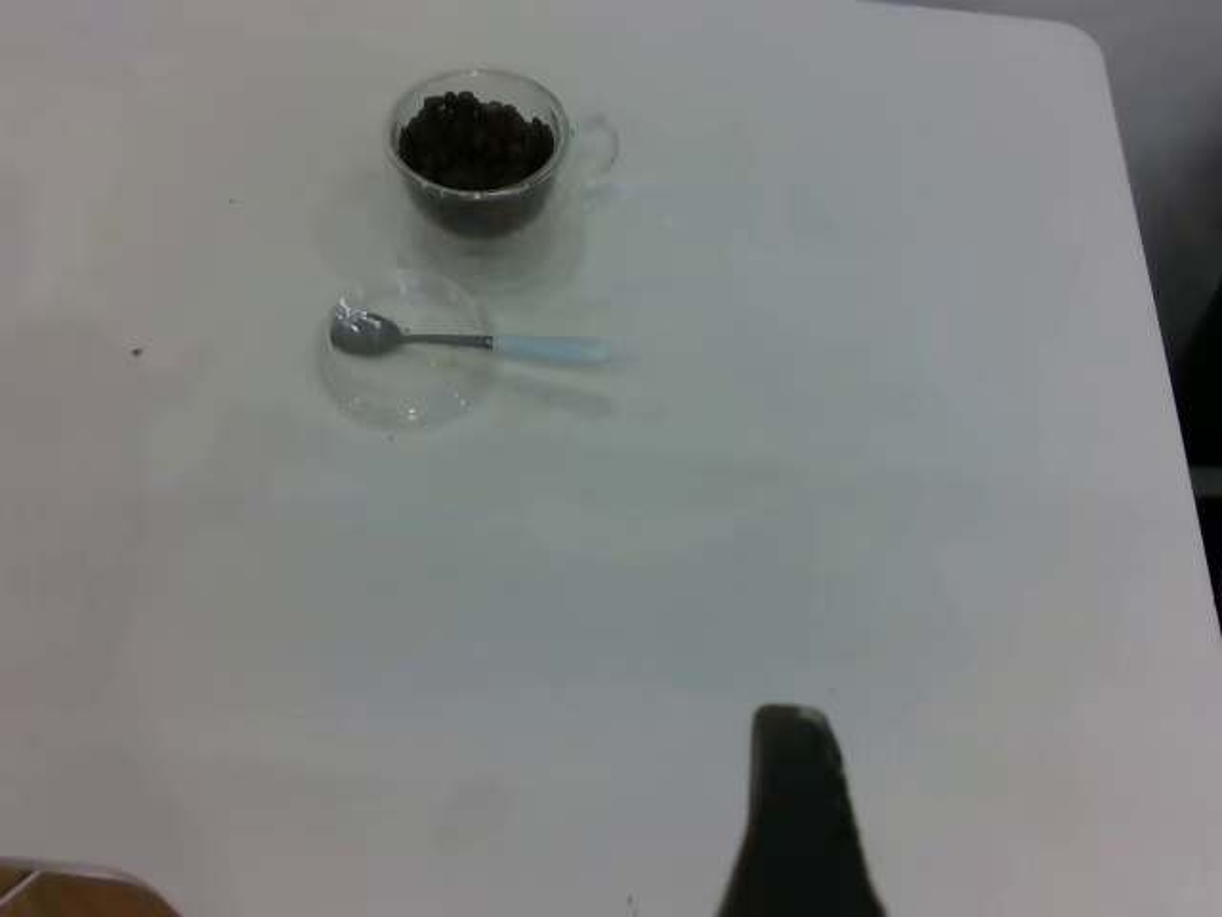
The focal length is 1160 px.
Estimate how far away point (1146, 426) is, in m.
0.565
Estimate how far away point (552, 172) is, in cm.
55.7
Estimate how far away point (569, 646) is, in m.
0.491
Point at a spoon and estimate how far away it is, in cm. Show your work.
Pixel: (358, 333)
Edges: (330, 330), (603, 362)
Apparent span = √((603 - 330)² + (362 - 330)²) = 275 px
Actual span ≈ 13.5 cm
Depth = focal length × actual span / apparent span = 1160 × 13.5 / 275 = 56.9 cm
